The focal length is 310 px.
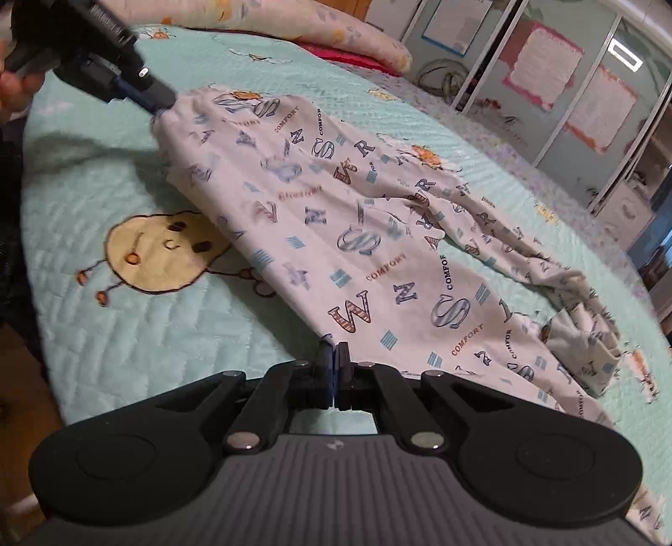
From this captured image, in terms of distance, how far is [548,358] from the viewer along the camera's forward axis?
0.21 metres

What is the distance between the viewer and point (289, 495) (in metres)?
0.04

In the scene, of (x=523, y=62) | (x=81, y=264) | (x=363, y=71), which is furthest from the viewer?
(x=523, y=62)

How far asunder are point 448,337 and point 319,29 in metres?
1.38

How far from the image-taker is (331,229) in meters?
0.21

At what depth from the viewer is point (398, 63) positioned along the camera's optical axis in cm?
147.9

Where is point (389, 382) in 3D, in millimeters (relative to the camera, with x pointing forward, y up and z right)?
(88, -32, 15)

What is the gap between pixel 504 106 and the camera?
1909 mm

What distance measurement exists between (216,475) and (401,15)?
296.1 centimetres

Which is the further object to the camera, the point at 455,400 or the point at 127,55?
the point at 127,55

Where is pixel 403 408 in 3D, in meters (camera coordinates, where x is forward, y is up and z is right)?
(0.071, -0.033, 0.016)

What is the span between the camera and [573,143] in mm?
1668

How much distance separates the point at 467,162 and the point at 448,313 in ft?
1.89

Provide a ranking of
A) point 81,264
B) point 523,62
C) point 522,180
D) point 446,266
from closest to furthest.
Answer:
point 81,264 → point 446,266 → point 522,180 → point 523,62

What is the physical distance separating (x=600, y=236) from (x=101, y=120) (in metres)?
1.49

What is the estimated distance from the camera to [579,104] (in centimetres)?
150.7

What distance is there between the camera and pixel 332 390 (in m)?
0.10

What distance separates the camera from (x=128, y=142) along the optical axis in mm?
246

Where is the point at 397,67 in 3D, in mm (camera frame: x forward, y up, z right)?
(1503, 1200, 348)

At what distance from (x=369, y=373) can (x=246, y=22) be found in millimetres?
1220

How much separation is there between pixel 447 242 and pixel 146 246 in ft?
0.91

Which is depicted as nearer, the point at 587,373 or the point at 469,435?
the point at 469,435

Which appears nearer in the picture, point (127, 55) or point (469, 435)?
point (469, 435)
